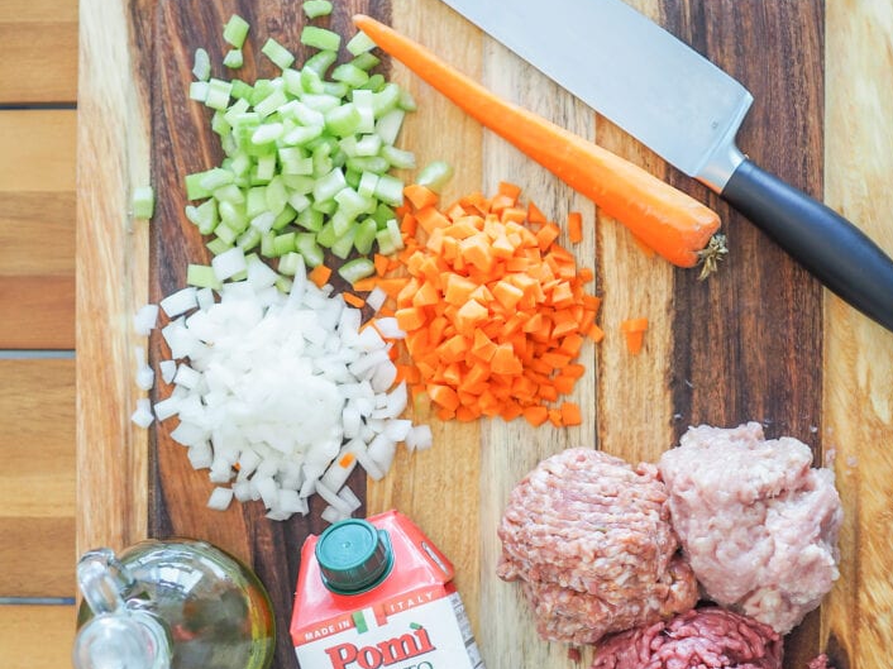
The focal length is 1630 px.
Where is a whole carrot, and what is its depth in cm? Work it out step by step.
Location: (567, 157)
Edge pixels: (354, 18), (706, 243)
Apparent size = sqrt((706 - 354)^2 + (243 - 18)^2) = 418 px
True size: about 18.4 cm
Distance = focal length * true size / apparent size = 1630 * 18.4 / 418 = 71.8 cm
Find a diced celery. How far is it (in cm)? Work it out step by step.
Location: (302, 153)
Edge pixels: (277, 282), (330, 4)
Apparent size = sqrt((330 - 277)^2 + (282 - 4)^2) = 283 px
True size: about 12.7 cm
Distance = focal length * true size / apparent size = 1630 * 12.7 / 283 = 73.1 cm
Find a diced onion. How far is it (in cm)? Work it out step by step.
Location: (282, 395)
Edge pixels: (163, 304), (388, 466)
Apparent size = sqrt((388 - 163)^2 + (466 - 304)^2) = 277 px
True size: about 12.4 cm
Distance = focal length * true size / apparent size = 1630 * 12.4 / 277 = 73.0 cm
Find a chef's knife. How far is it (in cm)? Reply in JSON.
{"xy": [649, 100], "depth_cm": 71.6}
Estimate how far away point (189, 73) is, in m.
0.738
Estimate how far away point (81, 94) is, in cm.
73.6
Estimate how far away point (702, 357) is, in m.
0.730
